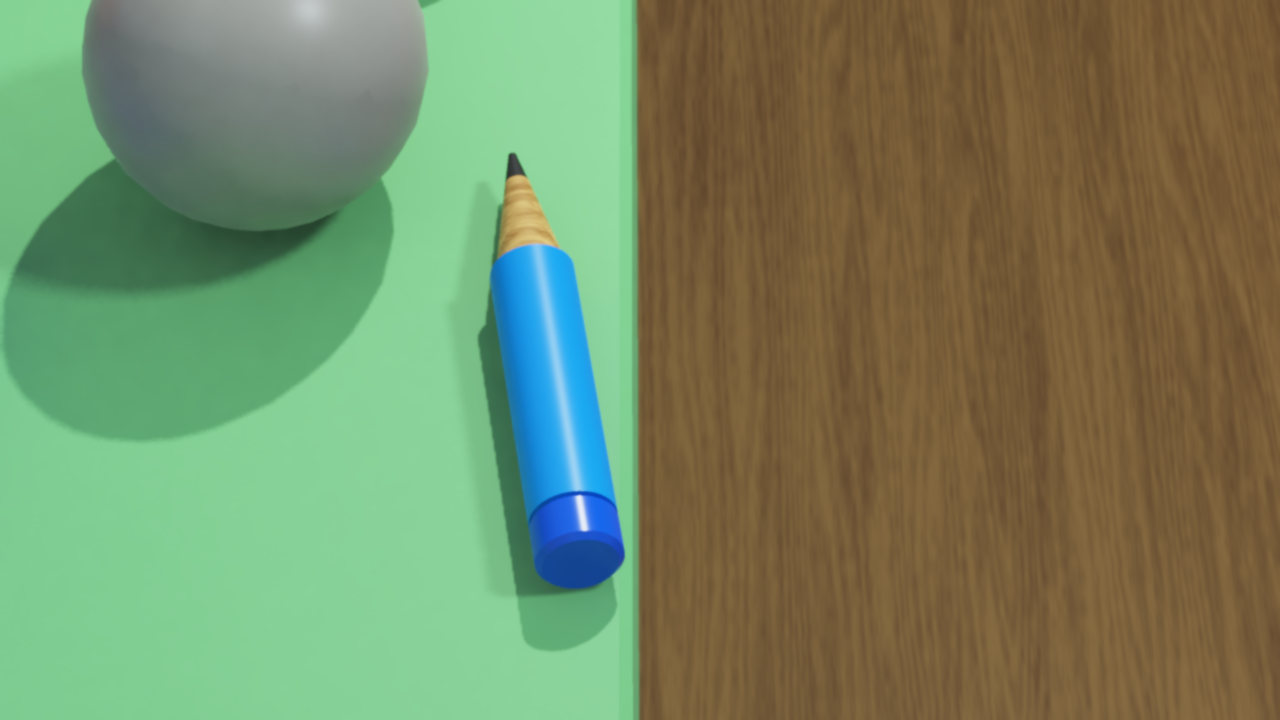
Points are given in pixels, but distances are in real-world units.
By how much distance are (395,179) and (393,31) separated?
1.64 inches

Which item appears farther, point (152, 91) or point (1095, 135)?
point (1095, 135)

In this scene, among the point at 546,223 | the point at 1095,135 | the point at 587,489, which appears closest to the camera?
the point at 587,489

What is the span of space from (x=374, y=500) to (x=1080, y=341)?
2.838 ft

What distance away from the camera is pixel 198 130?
58.1 centimetres

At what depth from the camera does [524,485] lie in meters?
0.569

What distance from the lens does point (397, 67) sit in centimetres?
59.1

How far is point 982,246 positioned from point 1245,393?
0.124 metres

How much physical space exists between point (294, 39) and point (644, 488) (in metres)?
0.808

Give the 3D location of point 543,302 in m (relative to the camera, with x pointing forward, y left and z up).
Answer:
(0.587, 0.015, 0.009)

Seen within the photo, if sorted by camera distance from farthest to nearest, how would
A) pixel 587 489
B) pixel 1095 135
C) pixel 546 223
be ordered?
pixel 1095 135
pixel 546 223
pixel 587 489

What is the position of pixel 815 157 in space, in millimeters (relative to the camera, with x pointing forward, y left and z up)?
(1488, -71, 82)

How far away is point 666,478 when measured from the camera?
1381 mm

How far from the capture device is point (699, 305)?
1.438 meters

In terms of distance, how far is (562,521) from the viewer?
55.8cm

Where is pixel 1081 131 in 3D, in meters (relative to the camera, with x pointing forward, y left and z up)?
(1.492, -0.179, 0.093)

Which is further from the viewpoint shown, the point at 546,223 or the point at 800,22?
the point at 800,22

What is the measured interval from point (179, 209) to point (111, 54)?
29mm

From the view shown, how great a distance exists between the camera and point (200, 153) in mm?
584

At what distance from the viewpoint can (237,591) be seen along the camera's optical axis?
0.569 m

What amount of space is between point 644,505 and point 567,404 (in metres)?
0.801

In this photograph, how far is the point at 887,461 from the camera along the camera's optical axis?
1.383 metres
